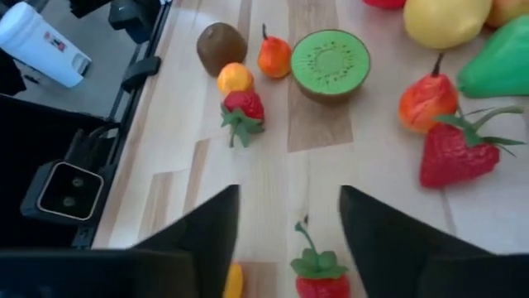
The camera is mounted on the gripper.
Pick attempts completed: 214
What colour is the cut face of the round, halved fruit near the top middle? Green
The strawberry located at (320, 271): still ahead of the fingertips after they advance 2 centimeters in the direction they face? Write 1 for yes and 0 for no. 0
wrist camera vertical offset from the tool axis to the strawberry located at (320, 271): 4.9 centimeters down.
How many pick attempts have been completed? 214 pick attempts
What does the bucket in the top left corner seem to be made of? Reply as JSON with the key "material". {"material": "plastic"}
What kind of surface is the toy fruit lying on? A light wooden tabletop
